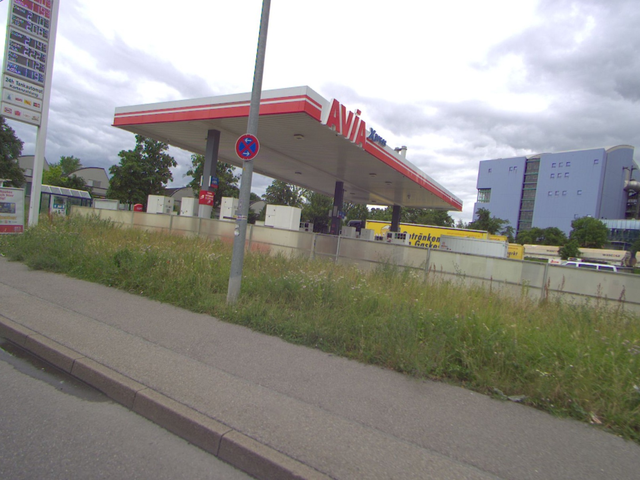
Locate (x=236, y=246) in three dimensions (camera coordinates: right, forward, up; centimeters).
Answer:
(-256, 1203, -19)

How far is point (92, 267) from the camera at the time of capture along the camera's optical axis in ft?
25.5

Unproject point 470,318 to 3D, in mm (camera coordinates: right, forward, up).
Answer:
(1968, 5187, -993)

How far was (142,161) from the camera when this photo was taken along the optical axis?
58248mm

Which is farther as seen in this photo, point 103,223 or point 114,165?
point 114,165

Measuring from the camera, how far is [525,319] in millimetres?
6274

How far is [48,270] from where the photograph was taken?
315 inches

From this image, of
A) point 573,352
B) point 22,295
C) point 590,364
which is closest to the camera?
point 590,364

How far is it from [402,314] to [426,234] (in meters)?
40.5

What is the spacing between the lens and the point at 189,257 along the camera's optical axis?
812 centimetres

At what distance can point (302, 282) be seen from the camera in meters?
6.36

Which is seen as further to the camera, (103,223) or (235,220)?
(103,223)

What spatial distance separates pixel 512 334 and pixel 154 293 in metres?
5.56

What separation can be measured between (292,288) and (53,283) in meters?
4.41

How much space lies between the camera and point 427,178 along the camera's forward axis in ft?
76.7

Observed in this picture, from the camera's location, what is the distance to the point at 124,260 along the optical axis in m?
7.51

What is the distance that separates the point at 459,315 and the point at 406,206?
3011 cm

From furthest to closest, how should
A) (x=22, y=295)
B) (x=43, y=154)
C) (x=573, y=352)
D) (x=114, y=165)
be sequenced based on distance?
(x=114, y=165), (x=43, y=154), (x=22, y=295), (x=573, y=352)

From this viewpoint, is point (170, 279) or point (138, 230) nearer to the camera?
point (170, 279)

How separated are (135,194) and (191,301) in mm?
55982

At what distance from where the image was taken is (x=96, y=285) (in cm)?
718

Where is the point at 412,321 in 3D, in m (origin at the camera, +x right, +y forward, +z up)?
(1.14, 4.91, -0.98)

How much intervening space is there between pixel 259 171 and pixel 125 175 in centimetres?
3664
